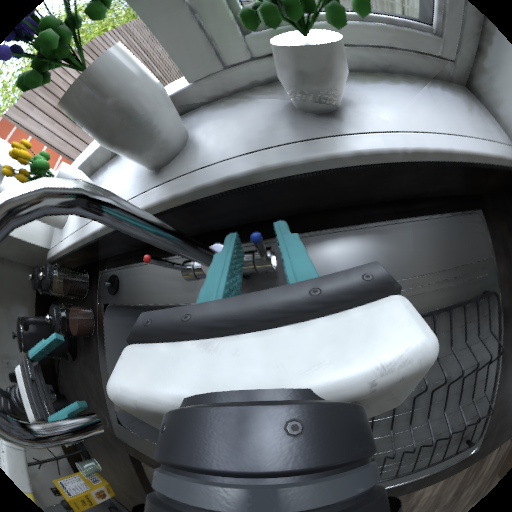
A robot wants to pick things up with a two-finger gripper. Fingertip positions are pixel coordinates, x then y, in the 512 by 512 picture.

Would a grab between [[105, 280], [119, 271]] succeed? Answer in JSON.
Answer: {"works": false, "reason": "slips"}

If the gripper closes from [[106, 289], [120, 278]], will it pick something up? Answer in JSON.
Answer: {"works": true}

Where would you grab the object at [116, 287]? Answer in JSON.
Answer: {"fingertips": [[111, 299], [115, 270]]}

